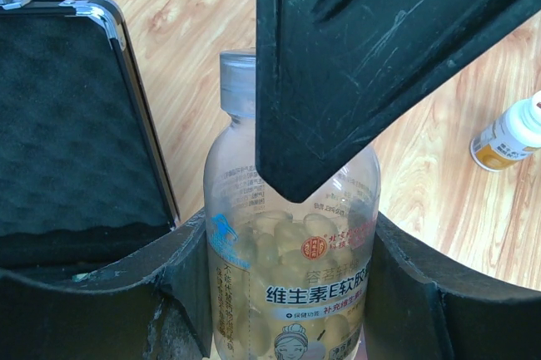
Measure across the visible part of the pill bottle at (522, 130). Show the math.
Real size ≈ 4.8 cm
Opposite edges: (509, 108), (534, 151)
Size in the image = √((534 - 509)² + (151 - 108)²) = 50 px
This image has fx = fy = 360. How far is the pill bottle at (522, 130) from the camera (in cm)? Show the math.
Distance from the camera = focal length · real size / size in the image = 360 · 4.8 / 50 = 34.6 cm
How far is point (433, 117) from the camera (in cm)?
43.5
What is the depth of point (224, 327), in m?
0.109
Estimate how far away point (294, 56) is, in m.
0.067
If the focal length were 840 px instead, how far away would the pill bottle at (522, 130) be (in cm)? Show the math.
Distance from the camera = focal length · real size / size in the image = 840 · 4.8 / 50 = 80.6 cm
